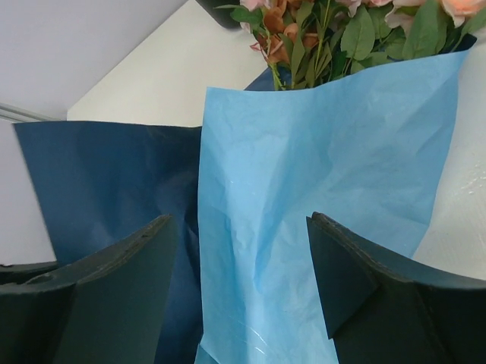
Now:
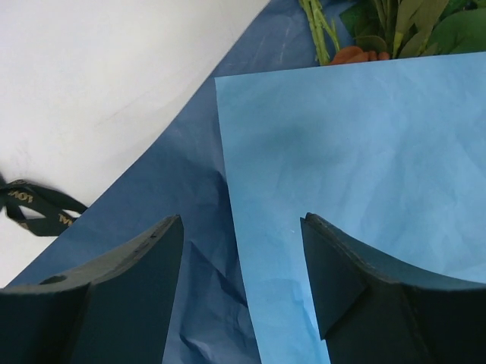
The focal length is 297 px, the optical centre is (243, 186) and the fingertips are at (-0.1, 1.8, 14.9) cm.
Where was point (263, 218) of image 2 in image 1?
[216, 170]
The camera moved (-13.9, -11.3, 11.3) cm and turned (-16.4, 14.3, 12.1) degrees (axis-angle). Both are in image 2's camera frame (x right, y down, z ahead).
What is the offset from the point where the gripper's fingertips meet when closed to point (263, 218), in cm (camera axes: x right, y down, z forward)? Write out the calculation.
In image 1: (216, 170)
Lens distortion: small
With the camera's turn undone = (216, 170) rotated by (16.4, -14.3, -12.1) degrees = (121, 93)
Parallax in x = 121 - 263 = -142 px
Pixels from centre = 121 - 243 = -122 px
Depth = (focal length * move right - pixels from centre * move ahead) / parallax = (297 * (-13.9) - (-122) * 11.3) / (-142) = (-4128.3 - (-1378.6)) / (-142) = -2749.7 / (-142) = 19.4 cm
Right of the camera = (x - centre x) * depth / focal length = (263 - 243) * 19.4 / 297 = 1.3 cm
Down from the camera = (y - centre y) * depth / focal length = (218 - 186) * 19.4 / 297 = 2.1 cm
From the fingertips = (right, down, depth) - fingertips = (1.3, 2.1, 19.4) - (-0.1, 1.8, 14.9) = (1.4, 0.3, 4.5) cm
If I closed now, would that point be between the fingertips? no
